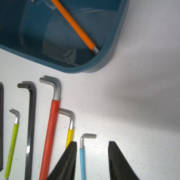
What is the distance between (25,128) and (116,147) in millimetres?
224

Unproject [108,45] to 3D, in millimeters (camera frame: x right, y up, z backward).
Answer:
(18, 42, -101)

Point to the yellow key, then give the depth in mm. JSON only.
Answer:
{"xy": [70, 136], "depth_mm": 180}

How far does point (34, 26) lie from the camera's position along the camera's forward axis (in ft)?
0.726

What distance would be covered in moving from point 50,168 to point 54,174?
0.180m

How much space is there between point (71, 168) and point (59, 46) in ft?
0.610

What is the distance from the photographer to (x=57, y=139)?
0.198 meters

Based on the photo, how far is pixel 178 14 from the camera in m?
0.139

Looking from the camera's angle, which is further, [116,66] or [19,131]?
[19,131]

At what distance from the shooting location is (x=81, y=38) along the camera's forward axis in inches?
7.11

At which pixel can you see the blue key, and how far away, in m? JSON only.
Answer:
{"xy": [82, 157], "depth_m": 0.175}

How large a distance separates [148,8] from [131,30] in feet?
0.117

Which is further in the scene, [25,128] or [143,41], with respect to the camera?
[25,128]

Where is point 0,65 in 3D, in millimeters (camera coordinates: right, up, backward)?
(-235, 60, -263)

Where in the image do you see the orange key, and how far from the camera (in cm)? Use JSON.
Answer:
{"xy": [75, 26], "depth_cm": 17.4}

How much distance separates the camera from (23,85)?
220mm

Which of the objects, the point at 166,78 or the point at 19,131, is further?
the point at 19,131

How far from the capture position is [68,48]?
7.48 inches

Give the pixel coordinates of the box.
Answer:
(114, 38)

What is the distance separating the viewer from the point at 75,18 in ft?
0.616

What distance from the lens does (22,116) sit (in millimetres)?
231
